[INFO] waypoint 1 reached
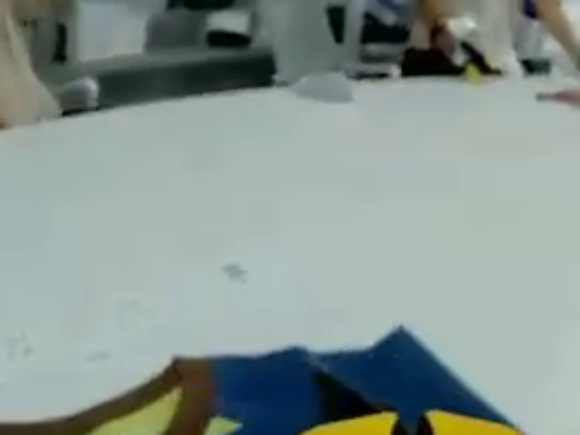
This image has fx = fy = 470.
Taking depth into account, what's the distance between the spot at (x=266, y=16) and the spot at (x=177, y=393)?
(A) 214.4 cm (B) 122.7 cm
(A)
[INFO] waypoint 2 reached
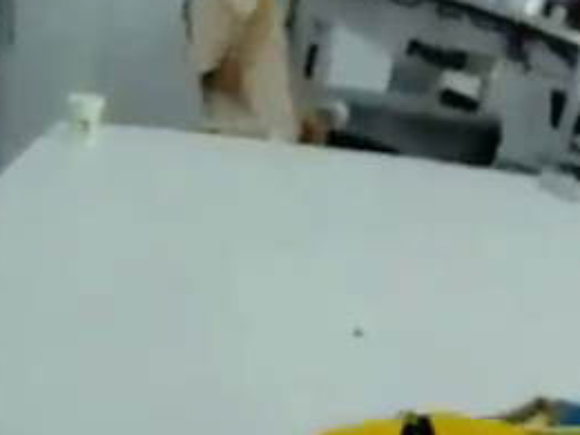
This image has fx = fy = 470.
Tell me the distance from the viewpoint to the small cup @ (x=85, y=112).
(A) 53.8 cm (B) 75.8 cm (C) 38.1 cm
(B)
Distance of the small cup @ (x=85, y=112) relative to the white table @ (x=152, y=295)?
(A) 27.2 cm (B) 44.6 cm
(B)
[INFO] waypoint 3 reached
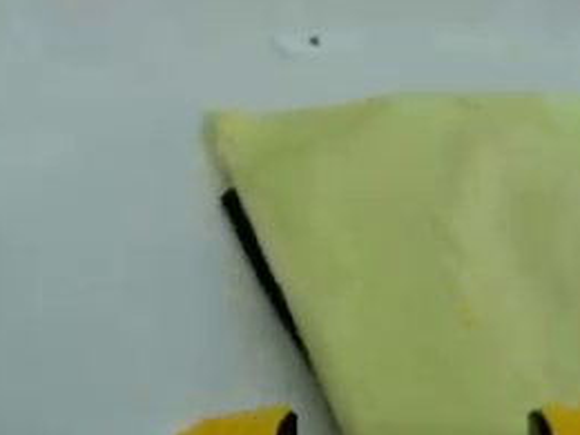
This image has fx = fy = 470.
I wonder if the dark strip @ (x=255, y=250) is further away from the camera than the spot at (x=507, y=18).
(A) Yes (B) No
(B)
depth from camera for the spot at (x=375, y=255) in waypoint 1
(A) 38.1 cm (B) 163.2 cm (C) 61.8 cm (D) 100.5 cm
(A)
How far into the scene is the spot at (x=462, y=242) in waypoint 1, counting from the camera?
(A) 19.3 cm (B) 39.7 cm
(B)
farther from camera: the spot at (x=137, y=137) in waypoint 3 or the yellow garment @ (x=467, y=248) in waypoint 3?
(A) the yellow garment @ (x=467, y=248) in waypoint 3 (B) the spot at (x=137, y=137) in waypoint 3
(B)
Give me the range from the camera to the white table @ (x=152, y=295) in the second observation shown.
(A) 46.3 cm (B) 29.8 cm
(A)
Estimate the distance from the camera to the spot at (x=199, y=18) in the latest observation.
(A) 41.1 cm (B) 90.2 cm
(A)
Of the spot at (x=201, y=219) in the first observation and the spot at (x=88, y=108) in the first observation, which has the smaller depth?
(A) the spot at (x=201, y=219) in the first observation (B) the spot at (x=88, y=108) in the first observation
(A)
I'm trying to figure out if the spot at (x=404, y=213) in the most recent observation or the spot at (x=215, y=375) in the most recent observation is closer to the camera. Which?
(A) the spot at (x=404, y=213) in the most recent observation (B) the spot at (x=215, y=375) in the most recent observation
(B)
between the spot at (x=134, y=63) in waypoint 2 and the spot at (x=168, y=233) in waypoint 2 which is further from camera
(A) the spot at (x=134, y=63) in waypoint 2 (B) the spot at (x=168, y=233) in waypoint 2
(A)
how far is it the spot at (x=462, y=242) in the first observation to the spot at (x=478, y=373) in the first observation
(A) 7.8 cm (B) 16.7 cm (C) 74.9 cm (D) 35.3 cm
(B)
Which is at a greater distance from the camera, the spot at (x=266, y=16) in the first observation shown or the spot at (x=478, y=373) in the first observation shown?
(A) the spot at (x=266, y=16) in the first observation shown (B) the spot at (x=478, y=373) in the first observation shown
(A)
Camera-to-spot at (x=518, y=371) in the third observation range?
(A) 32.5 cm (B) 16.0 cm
(B)
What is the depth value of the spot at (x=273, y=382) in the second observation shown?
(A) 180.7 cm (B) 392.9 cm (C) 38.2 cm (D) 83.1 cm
(C)
